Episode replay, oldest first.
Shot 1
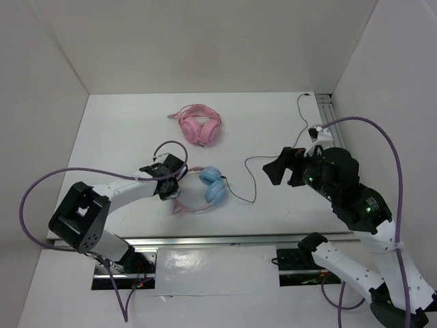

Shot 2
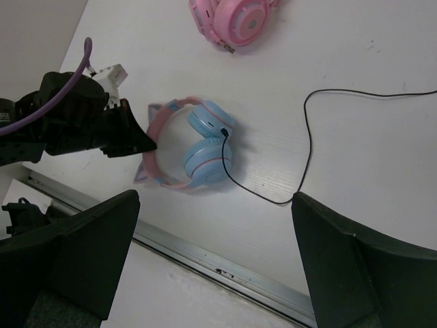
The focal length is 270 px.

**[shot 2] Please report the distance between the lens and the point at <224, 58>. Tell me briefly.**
Roughly 0.55 m.

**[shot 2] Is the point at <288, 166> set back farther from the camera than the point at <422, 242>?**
Yes.

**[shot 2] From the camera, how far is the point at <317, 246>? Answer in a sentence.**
That's 0.11 m.

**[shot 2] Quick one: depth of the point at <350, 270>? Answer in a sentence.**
I'd estimate 0.08 m.

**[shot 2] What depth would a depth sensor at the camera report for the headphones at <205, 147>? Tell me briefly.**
Roughly 0.43 m.

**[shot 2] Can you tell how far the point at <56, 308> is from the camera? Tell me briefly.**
About 0.08 m.

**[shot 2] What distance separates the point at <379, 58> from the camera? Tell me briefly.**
About 0.42 m from the camera.

